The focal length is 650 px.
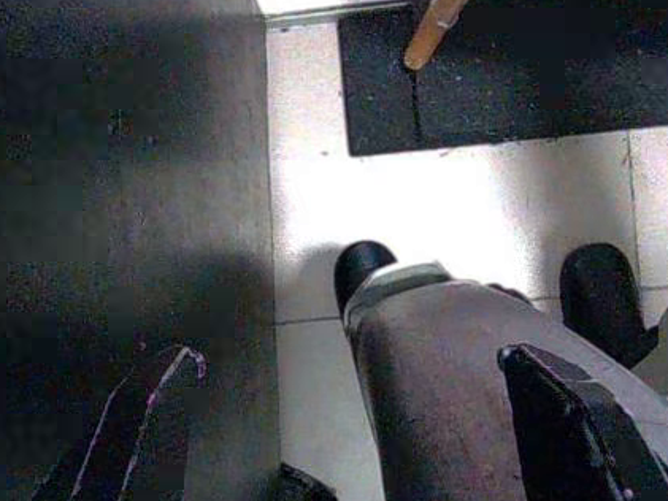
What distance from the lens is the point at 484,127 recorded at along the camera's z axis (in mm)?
650

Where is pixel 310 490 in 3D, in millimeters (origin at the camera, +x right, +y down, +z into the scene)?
(-25, 251, 662)

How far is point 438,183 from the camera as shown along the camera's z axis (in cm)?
66.2

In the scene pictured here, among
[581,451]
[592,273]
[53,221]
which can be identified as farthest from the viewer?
[592,273]

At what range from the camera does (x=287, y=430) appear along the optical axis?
2.185 feet

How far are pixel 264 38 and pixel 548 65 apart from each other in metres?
0.28

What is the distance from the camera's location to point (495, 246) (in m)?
0.67

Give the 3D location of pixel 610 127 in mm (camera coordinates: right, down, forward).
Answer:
(273, -121, 655)

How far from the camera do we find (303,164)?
26.00 inches

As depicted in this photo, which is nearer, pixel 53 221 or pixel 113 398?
pixel 113 398

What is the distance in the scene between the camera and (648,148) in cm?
66.4

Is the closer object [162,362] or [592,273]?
[162,362]

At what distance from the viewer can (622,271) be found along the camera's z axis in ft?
2.10

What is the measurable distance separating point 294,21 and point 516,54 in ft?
0.72

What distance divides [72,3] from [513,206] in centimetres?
52.9

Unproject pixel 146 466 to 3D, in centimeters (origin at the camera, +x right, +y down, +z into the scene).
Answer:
(-2.4, 2.8, 8.1)

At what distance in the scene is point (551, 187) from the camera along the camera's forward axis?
0.66 metres

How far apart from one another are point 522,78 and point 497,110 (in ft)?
0.13

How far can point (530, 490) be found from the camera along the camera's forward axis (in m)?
0.10

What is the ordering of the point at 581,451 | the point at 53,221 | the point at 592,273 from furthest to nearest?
1. the point at 592,273
2. the point at 53,221
3. the point at 581,451

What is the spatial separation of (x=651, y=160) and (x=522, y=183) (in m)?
0.13

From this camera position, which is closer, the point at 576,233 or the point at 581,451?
the point at 581,451

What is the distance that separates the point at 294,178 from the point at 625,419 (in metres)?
0.59
